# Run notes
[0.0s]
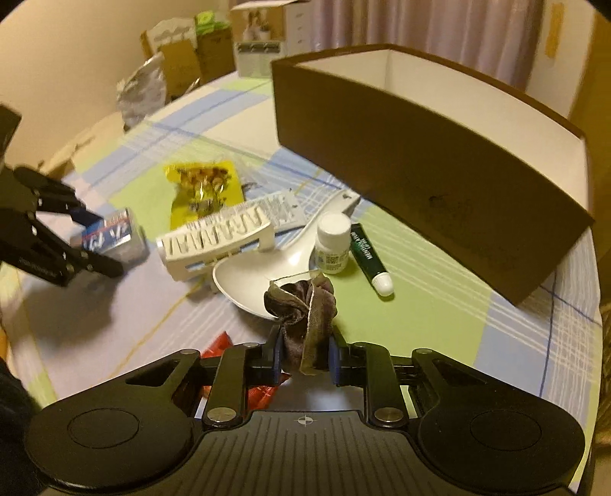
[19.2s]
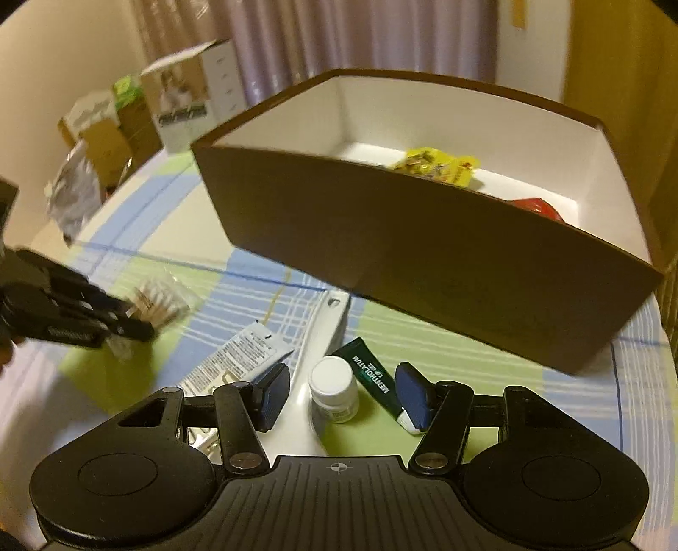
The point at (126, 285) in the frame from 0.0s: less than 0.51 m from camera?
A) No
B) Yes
B)
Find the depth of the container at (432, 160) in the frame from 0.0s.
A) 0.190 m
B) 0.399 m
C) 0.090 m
A)
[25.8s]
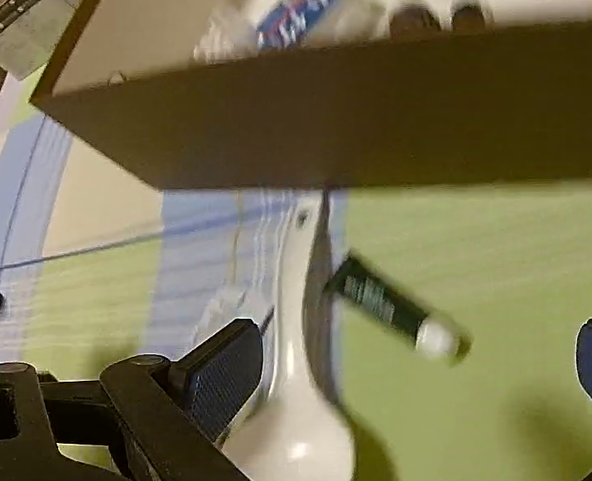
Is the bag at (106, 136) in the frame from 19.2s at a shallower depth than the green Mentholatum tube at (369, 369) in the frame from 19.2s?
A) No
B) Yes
A)
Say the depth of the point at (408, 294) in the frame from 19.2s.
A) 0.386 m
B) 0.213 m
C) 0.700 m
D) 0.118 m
B)
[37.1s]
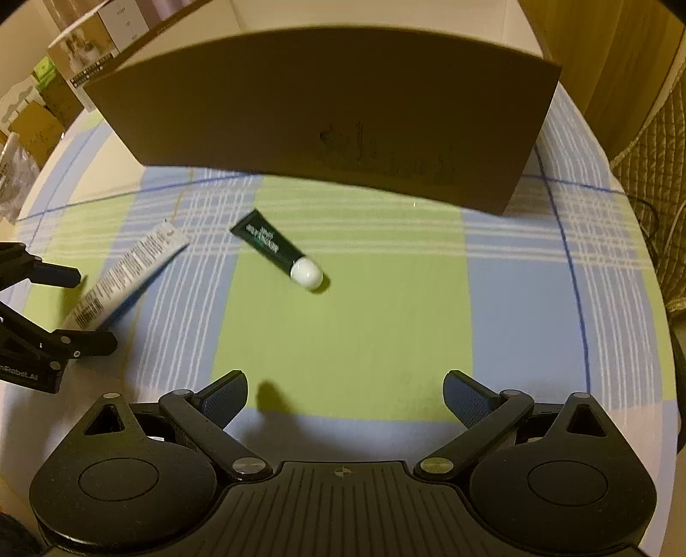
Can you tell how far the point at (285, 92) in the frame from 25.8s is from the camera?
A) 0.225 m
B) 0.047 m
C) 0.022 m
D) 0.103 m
A)
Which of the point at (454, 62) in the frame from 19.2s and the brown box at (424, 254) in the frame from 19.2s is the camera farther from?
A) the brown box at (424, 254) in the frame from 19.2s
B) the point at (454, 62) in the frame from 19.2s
B)
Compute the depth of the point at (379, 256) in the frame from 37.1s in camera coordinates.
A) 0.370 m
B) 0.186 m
B)
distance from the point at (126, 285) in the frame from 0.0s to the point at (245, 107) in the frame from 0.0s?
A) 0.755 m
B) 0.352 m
B)
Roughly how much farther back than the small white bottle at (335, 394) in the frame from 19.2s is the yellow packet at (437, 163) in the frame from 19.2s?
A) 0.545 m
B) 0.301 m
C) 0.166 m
C)
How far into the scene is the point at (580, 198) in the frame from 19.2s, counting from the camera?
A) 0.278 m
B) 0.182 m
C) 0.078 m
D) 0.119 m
A)
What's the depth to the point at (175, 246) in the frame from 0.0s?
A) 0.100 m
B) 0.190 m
B)
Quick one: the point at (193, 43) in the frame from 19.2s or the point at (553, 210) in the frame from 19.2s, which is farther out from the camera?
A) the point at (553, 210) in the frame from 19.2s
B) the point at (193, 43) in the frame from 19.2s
B)
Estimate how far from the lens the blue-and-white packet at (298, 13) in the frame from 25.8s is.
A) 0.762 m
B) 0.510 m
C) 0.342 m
C)
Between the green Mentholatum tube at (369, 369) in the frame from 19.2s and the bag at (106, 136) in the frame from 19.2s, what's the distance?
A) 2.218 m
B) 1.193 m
B)
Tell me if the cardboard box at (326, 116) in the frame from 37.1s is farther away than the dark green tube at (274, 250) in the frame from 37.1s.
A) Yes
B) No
B)
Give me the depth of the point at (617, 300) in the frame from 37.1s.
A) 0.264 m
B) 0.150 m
B)
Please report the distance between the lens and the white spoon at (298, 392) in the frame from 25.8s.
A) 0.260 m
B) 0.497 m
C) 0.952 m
A)
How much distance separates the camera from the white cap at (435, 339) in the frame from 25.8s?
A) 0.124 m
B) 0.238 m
B)
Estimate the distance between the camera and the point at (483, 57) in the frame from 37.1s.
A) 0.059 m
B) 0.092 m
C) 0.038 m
B)
